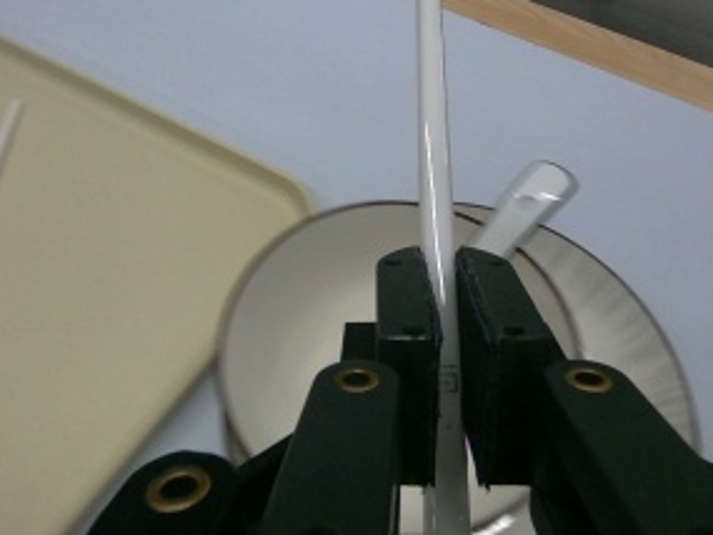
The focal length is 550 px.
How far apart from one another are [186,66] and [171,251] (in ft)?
0.50

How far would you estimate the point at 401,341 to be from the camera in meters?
0.08

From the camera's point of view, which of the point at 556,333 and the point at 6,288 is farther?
the point at 6,288

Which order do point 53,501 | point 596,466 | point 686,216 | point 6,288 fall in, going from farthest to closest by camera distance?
point 686,216 → point 6,288 → point 53,501 → point 596,466

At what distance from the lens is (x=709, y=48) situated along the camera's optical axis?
142.5 centimetres

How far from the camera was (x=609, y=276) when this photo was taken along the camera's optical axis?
23.9 cm

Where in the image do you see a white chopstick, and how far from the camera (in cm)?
(434,123), 11.8 cm

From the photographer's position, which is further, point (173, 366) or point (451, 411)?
point (173, 366)

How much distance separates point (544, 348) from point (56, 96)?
0.34m

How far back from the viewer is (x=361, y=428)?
0.202 ft

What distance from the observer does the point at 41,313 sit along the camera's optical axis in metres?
0.25

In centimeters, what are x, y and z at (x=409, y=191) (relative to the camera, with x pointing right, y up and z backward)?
(2.9, 4.2, -29.7)

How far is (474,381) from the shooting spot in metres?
0.08

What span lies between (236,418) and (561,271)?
0.17 m

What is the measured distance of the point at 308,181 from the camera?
299mm

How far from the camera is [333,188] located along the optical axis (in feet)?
0.97

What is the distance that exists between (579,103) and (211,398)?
0.944 feet

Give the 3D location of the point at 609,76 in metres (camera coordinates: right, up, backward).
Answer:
(0.177, 0.134, -0.365)
